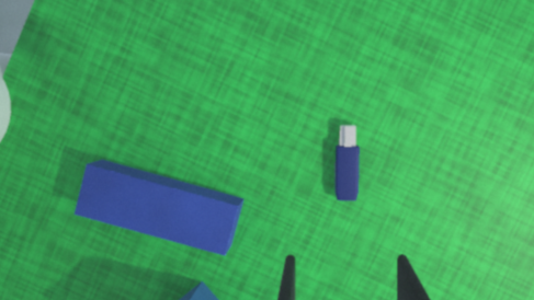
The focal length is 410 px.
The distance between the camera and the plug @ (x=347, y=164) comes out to 12 in.
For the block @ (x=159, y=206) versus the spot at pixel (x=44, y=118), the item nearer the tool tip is the block @ (x=159, y=206).
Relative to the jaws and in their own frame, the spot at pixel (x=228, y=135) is 3 in to the left, 1 in up and 7 in forward.
